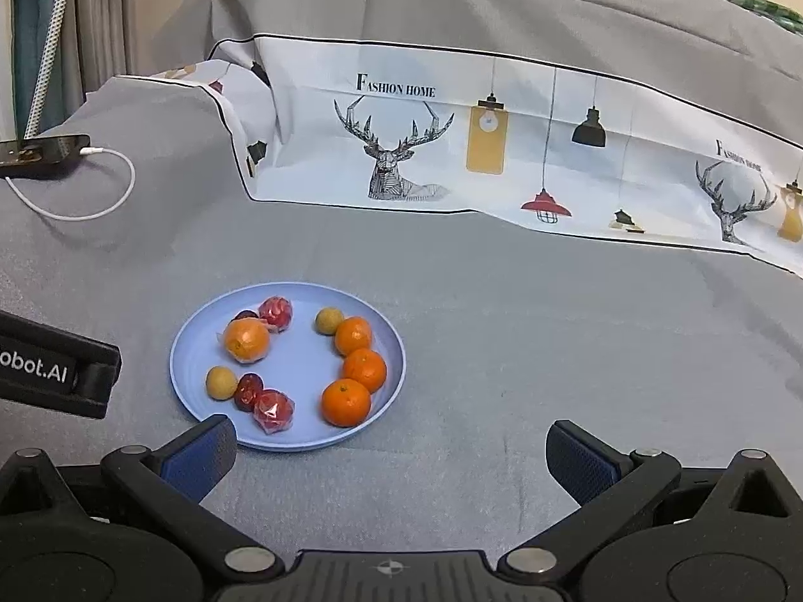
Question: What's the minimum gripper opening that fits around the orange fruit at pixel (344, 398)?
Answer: 38 mm

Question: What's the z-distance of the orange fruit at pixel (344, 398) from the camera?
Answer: 358 mm

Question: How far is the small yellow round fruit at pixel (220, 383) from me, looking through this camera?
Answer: 365 mm

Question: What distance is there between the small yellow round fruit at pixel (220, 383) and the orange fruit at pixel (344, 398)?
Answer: 102 mm

